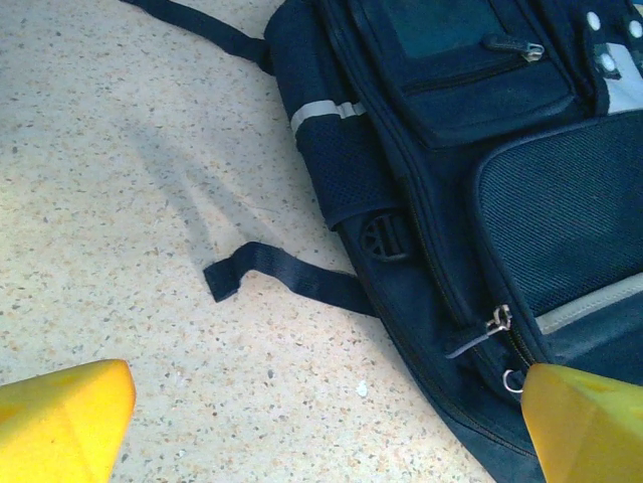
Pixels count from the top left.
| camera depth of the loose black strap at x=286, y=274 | 0.267m |
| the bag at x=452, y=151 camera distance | 0.246m |
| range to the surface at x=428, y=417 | 0.270m |
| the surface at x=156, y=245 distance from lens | 0.268m |
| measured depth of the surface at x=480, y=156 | 0.240m |
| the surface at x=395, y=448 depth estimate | 0.259m |
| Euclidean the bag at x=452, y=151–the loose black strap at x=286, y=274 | 0.134m |
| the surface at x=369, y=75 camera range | 0.260m |
